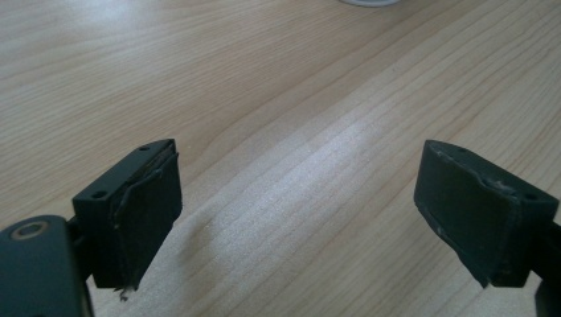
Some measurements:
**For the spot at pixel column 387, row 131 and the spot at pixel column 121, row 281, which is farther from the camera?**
spot at pixel column 387, row 131

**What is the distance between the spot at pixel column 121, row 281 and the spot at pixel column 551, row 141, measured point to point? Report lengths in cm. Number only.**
19.2

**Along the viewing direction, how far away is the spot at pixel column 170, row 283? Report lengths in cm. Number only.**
10.4

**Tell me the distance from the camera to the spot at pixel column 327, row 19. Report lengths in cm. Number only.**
18.6

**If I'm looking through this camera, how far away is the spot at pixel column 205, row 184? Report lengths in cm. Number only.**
12.4

